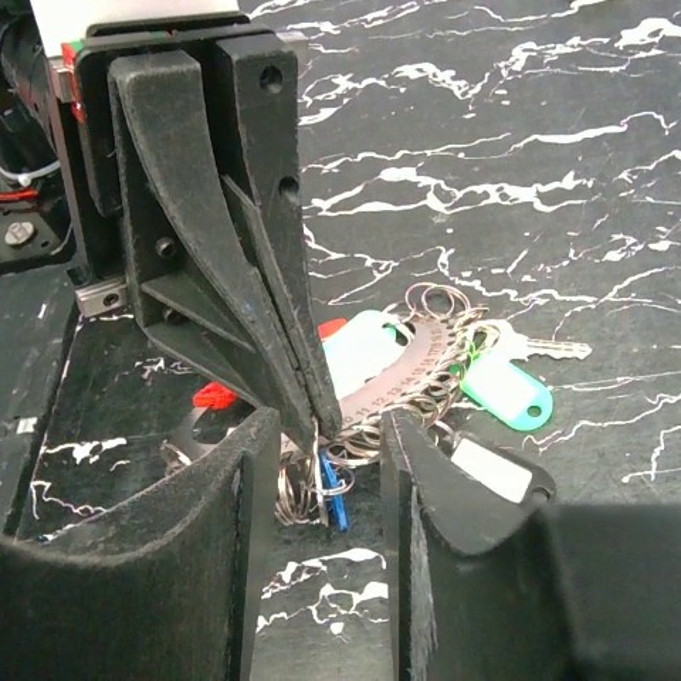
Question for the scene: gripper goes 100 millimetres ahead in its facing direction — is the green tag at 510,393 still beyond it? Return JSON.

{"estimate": false}

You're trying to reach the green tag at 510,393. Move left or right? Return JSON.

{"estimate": "right"}

